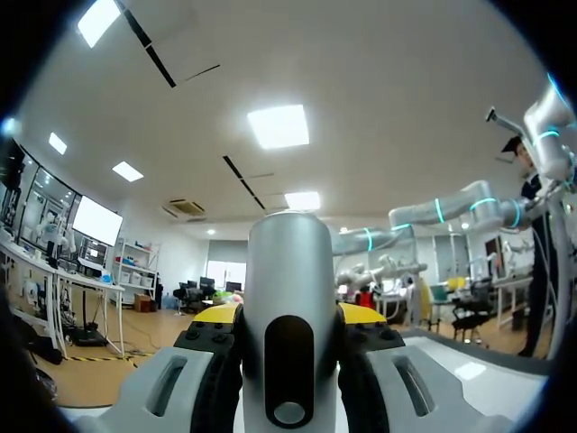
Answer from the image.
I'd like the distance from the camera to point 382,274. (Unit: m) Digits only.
1.52

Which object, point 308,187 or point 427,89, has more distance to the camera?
point 308,187

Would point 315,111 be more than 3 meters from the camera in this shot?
nope

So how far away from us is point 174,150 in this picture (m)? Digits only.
2.18

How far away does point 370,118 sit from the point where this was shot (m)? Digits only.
1.76

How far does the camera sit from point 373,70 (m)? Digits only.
1.19

